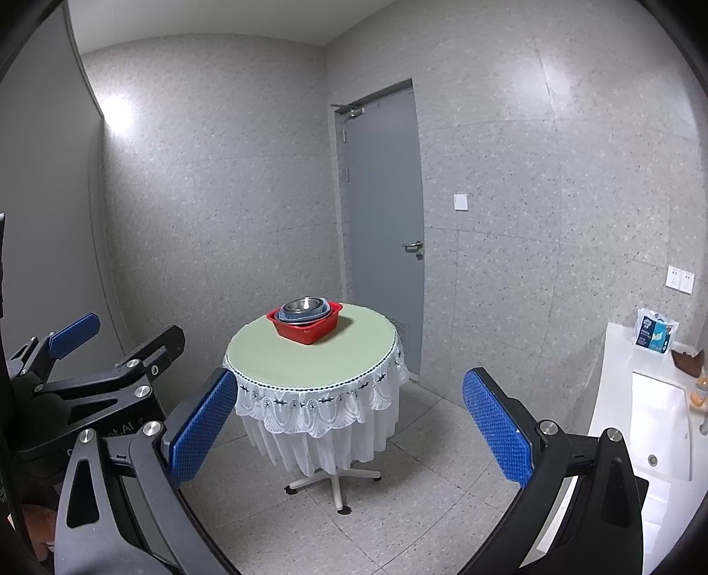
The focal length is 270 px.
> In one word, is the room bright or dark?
Bright
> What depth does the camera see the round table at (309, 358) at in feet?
2.4ft
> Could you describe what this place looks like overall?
It is a room with grey speckled walls, a tiled floor and a closed grey door. A round table with a green top and a white lacy skirt holds a stack of containers, and a white sink counter runs along the right. Black gripper arms with blue textured pads reach in from the sides.
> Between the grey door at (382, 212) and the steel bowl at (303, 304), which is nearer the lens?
the steel bowl
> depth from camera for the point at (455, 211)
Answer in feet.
4.3ft
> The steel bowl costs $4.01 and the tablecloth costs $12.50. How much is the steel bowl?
The steel bowl costs $4.01.
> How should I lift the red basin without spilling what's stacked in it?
Hold both sides and keep it level.
